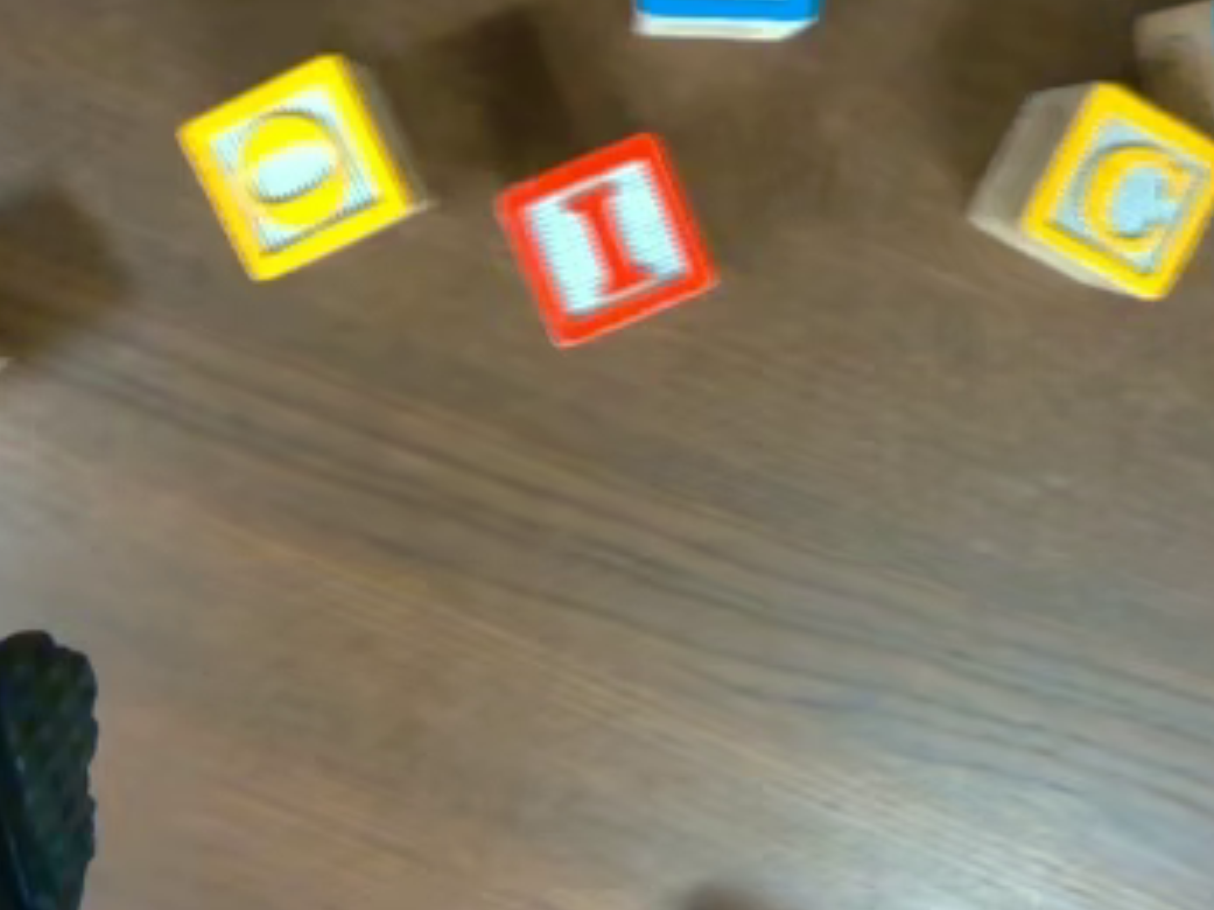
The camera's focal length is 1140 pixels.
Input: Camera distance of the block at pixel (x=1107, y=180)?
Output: 7.9 in
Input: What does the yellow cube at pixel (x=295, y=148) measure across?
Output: 1.3 in
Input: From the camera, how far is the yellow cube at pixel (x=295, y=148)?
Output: 7.8 in
